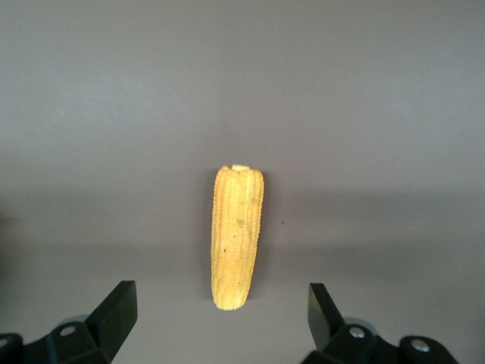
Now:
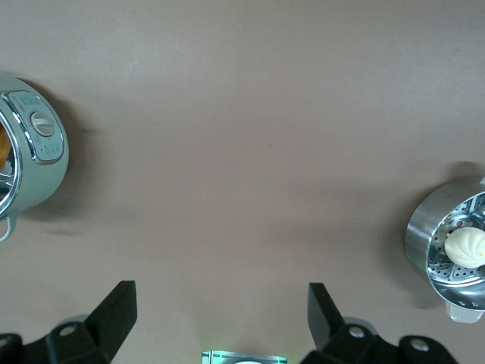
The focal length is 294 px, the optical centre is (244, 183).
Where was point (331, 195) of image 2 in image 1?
[391, 294]
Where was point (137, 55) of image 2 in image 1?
[64, 98]
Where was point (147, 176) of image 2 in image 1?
[92, 283]
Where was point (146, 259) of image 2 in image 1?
out of view
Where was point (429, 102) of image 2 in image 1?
out of view
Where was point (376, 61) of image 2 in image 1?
[447, 76]
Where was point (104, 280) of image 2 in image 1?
out of view
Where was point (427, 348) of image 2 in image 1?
on the gripper
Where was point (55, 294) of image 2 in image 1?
out of view
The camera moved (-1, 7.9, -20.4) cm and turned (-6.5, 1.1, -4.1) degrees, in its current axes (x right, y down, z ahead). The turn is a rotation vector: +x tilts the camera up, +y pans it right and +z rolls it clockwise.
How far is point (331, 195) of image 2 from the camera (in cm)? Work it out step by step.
Match in image 1: (391, 294)
Lens distortion: small
With the camera's turn undone = (391, 294) rotated by (6.5, -1.1, 4.1) degrees = (372, 266)
Shift in y = 266 - 195 = 71 px
Pixels from centre = 266 - 183 = 83 px
Depth = (focal length × move down - pixels from centre × move ahead) / shift = (294 × 7.9 - 83 × (-20.4)) / 71 = (2322.6 - (-1693.2)) / 71 = 4015.8 / 71 = 56.6 cm
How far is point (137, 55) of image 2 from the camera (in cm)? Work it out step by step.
Match in image 1: (64, 98)
Lens distortion: small
With the camera's turn undone = (64, 98) rotated by (6.5, -1.1, 4.1) degrees = (56, 45)
Shift in x = 56 - 137 = -81 px
Pixels from centre = 56 - 244 = -188 px
Depth = (focal length × move right - pixels from centre × move ahead) / shift = (294 × (-1) - (-188) × (-20.4)) / (-81) = (-294 - 3835.2) / (-81) = -4129.2 / (-81) = 51.0 cm
